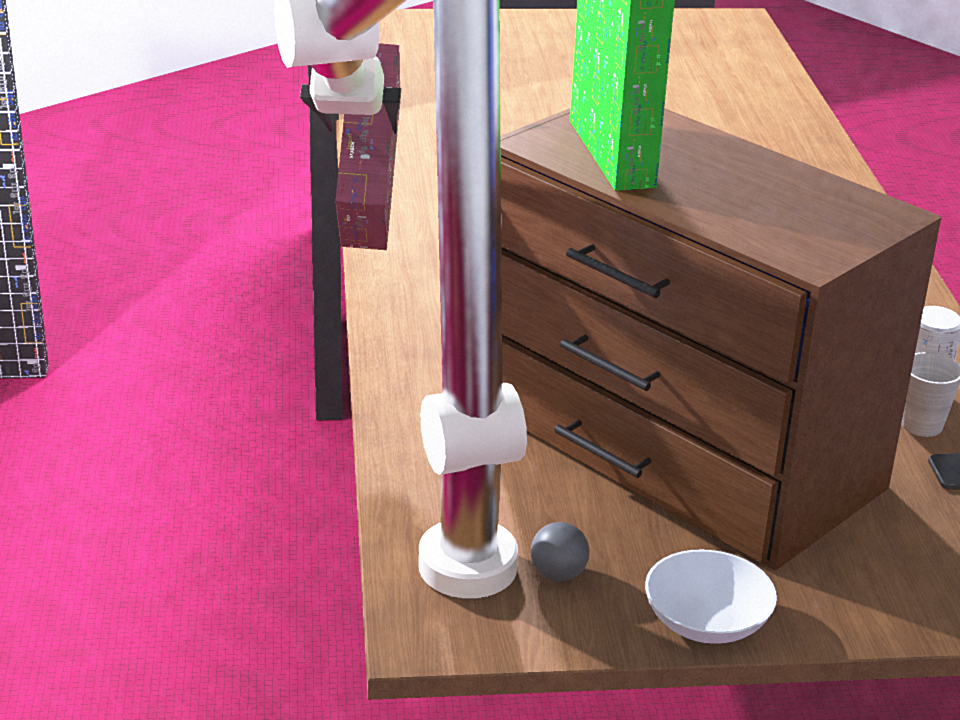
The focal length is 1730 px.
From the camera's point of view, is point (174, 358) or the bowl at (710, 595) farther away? point (174, 358)
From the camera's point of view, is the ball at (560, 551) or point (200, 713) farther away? point (200, 713)
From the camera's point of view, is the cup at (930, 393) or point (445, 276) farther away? cup at (930, 393)
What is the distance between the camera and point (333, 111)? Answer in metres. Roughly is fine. 2.0
